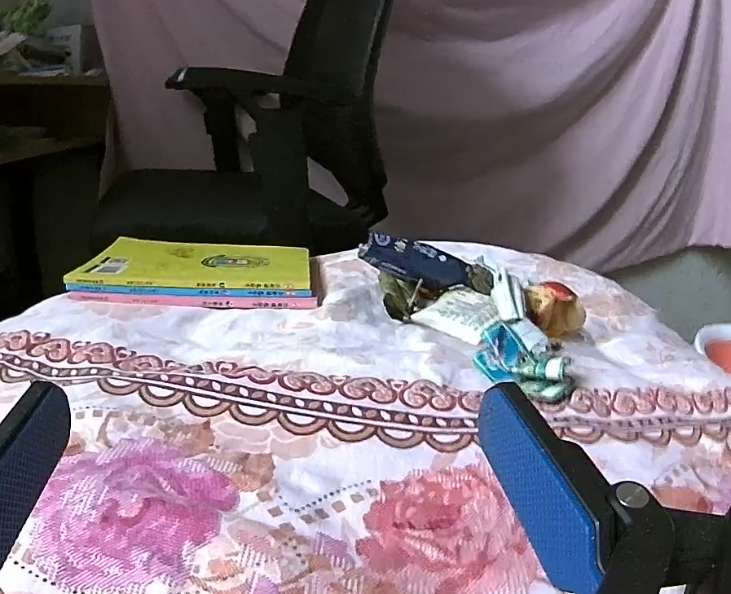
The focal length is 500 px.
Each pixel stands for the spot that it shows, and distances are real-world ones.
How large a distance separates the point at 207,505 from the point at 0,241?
4.241ft

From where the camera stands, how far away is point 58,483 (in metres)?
0.16

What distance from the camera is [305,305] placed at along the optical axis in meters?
0.38

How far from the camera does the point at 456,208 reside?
1219mm

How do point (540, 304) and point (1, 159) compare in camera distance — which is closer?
point (540, 304)

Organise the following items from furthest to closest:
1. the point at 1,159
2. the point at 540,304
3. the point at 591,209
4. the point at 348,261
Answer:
the point at 591,209 > the point at 1,159 > the point at 348,261 > the point at 540,304

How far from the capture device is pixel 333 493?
0.20m

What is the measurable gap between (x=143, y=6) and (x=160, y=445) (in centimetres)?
110.9

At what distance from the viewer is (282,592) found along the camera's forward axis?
147 millimetres

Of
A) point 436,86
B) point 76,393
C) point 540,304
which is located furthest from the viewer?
point 436,86

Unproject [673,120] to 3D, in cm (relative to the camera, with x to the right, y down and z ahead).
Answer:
(91.1, -46.1, 117.7)

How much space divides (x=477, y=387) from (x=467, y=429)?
0.133 ft

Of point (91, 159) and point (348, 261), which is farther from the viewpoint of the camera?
point (91, 159)

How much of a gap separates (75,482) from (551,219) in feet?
4.16

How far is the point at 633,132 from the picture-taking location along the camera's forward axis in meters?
1.18

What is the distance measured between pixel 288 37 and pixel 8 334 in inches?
37.52

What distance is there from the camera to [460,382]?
0.951 feet

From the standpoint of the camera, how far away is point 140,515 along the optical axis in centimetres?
16.3

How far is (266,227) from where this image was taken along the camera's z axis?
0.64m

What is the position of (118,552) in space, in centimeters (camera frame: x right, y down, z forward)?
(-8.3, 9.5, 14.7)

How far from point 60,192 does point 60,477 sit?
1251 millimetres

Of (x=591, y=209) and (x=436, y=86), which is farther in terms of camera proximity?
(x=591, y=209)

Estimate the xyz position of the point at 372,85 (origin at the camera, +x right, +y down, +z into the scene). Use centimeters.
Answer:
(1.8, -30.8, 69.1)
